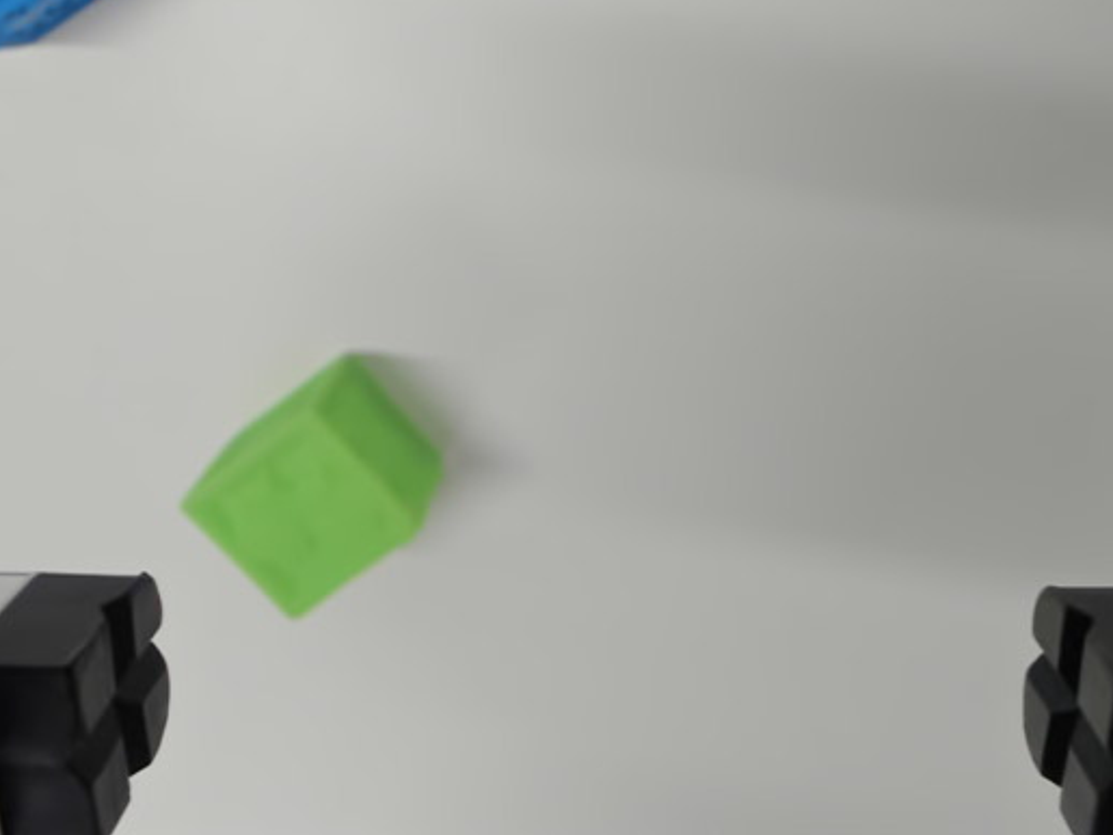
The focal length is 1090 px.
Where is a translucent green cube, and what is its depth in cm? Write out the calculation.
Position in the image: (327, 485)
Endpoints: (236, 560), (407, 418)
Apparent span = sqrt((407 - 236)^2 + (560 - 418)^2) = 222 px
True span ≈ 7.3 cm
Depth = focal length * true span / apparent span = 1090 * 7.3 / 222 = 35.8 cm
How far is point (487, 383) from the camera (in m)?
0.390
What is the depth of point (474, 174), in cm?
36.8
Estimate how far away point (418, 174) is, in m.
0.367
